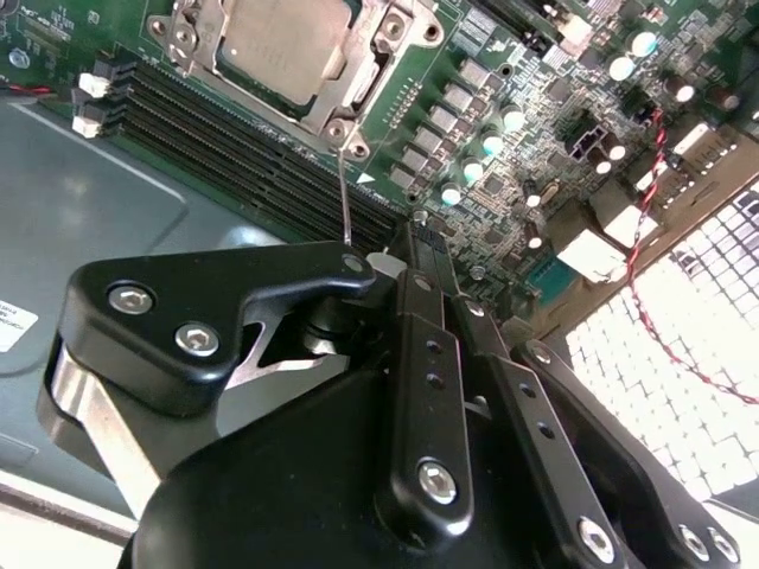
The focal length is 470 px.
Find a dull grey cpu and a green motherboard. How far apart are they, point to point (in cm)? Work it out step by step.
Dull grey cpu: pixel (286, 40), depth: about 17.7 cm
Green motherboard: pixel (522, 61), depth: about 17.8 cm
Gap in the image plane: about 9.0 cm
Depth gap = 17.8 - 17.7 = 0.1 cm
Distance = sqrt(gap in the image plane^2 + depth gap^2) = sqrt(9.0^2 + 0.1^2) = 9.0 cm
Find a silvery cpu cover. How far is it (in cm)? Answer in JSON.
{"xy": [370, 74], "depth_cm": 18.2}
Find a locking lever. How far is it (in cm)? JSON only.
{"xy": [345, 196], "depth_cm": 21.6}
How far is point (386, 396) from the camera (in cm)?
8.2
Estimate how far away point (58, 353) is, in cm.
7.6
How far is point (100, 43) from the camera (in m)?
0.195
